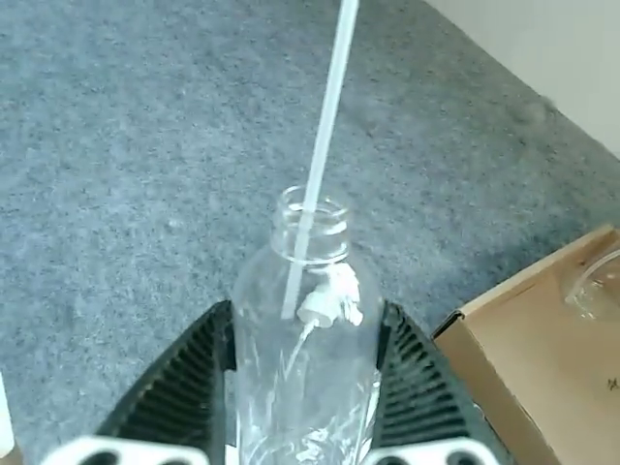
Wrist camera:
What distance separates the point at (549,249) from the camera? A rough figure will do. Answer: Roughly 13 in from the viewpoint.
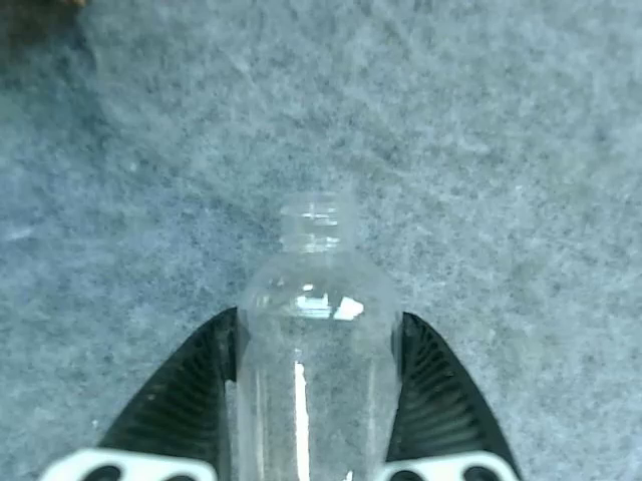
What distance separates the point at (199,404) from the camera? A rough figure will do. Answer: Roughly 4 in from the viewpoint.
